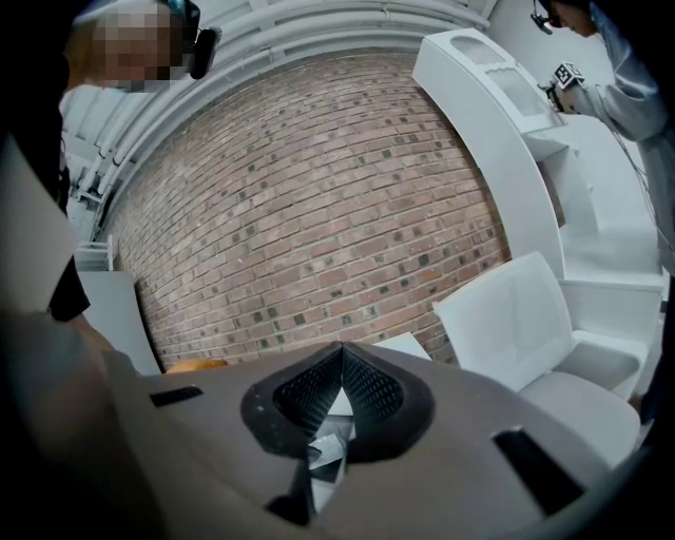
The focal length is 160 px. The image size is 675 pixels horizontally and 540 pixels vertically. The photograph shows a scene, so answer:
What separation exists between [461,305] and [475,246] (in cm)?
39.7

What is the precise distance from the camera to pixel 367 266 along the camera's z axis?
0.588m

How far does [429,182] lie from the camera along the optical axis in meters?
0.568

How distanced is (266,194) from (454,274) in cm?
85.1

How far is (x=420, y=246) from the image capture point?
22.65 inches

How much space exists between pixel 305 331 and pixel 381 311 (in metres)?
0.311

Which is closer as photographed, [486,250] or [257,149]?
[486,250]

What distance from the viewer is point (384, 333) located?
0.589 m

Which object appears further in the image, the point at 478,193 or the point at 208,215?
the point at 208,215

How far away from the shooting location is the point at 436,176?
1.853ft

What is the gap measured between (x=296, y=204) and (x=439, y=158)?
0.662 m

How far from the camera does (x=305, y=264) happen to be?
1.974ft

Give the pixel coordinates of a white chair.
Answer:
[527, 327]

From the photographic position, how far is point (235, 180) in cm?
61.6

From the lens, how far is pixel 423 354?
1.197ft

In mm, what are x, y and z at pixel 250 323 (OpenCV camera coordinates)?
(-389, 240, 620)

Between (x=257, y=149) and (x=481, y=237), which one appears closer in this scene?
(x=481, y=237)

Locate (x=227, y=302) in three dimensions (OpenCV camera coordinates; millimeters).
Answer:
(-510, 154, 626)
